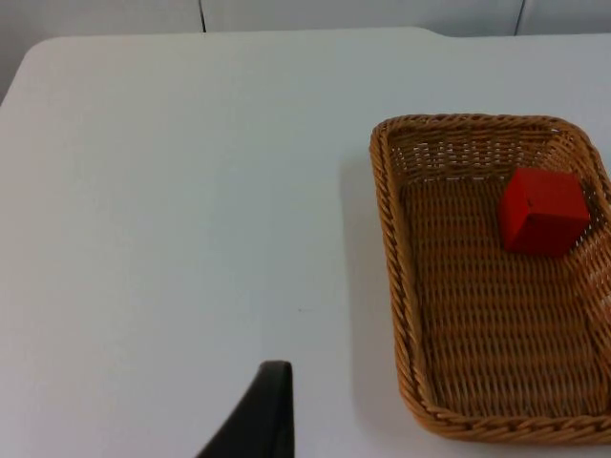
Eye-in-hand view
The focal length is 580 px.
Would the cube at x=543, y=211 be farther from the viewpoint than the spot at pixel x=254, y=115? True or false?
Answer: false
